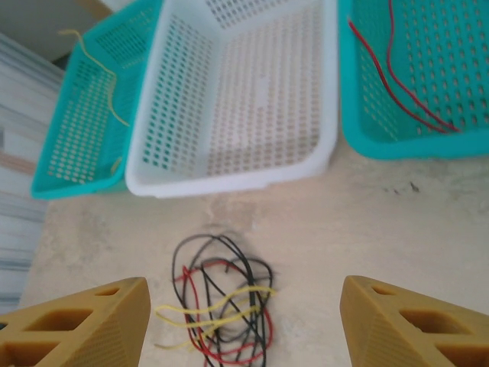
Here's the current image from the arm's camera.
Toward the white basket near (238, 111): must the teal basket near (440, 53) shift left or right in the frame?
Left.
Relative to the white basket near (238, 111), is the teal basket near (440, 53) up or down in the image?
Up.
